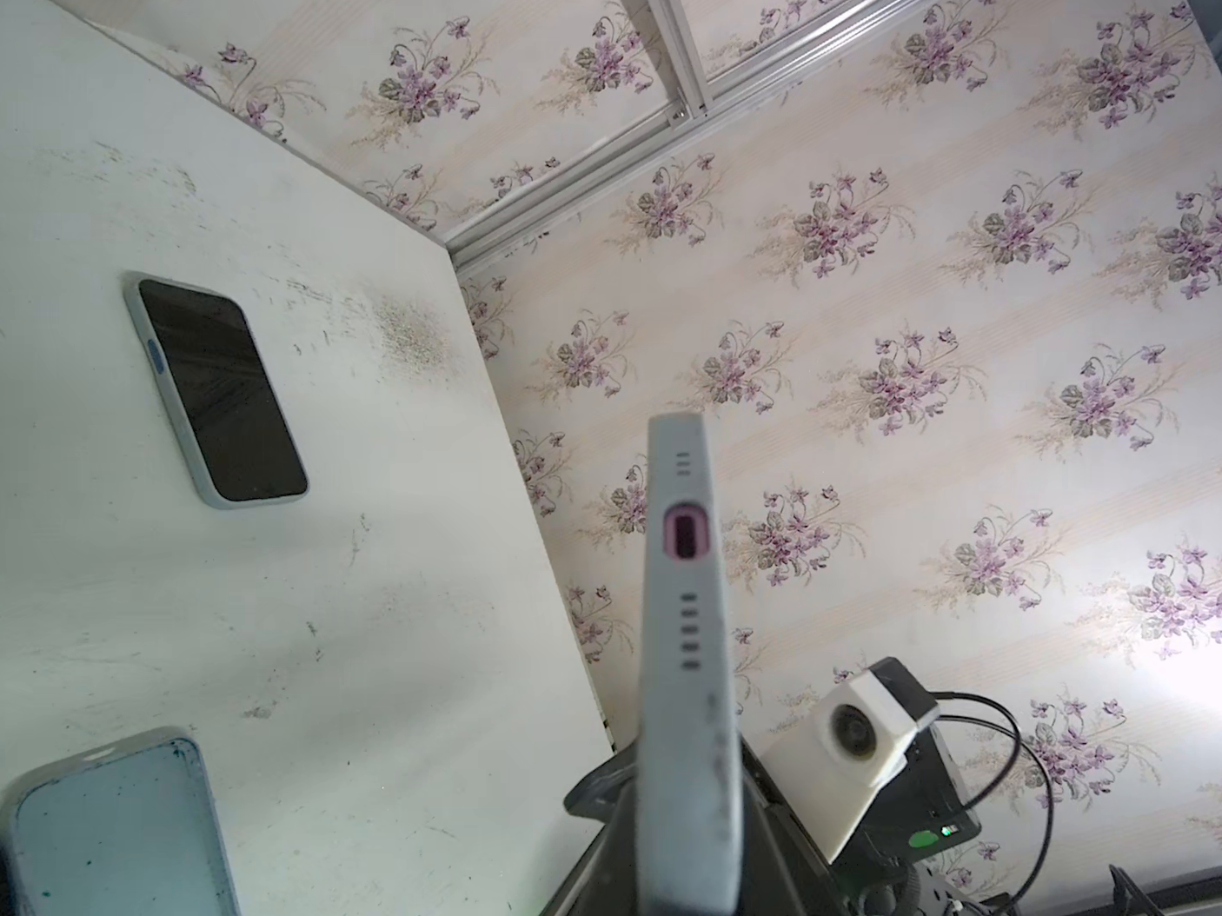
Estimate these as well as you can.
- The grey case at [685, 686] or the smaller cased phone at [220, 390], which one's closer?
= grey case
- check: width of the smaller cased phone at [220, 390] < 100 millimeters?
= Yes.
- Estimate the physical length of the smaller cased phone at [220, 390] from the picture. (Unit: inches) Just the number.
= 6
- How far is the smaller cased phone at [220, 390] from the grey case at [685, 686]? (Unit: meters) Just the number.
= 0.46
